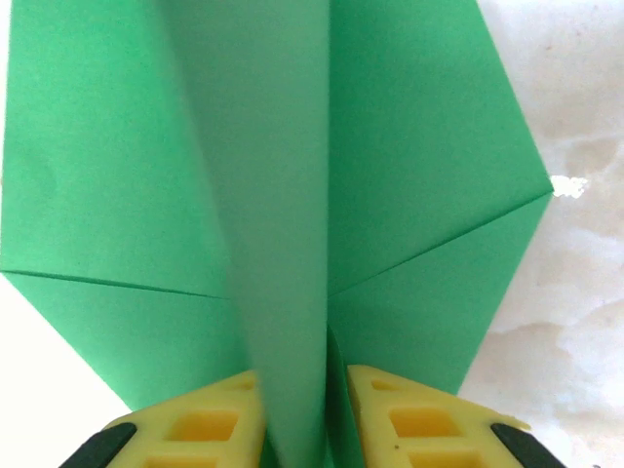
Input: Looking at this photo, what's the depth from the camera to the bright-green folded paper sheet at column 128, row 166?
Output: ~3.5 in
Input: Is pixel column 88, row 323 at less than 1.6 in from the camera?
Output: No
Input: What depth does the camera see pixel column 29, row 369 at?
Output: ~4.1 in
